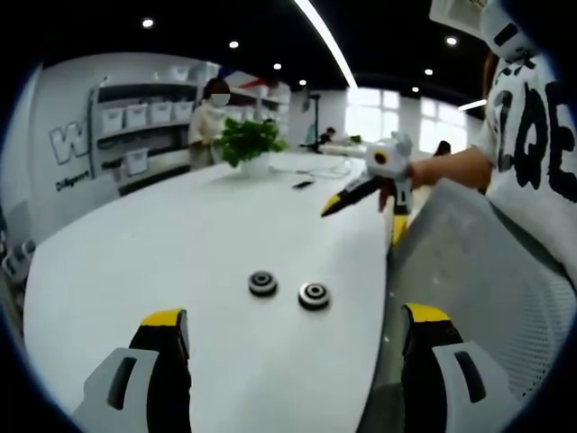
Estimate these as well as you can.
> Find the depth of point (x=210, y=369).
Roughly 0.151 m.
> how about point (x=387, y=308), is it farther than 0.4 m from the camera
No
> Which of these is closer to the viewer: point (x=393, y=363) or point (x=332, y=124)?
Should be point (x=393, y=363).
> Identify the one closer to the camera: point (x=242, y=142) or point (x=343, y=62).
Point (x=242, y=142) is in front.
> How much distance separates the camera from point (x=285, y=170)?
Around 1.089 m.
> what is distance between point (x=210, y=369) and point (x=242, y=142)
I'd say 0.834 m.
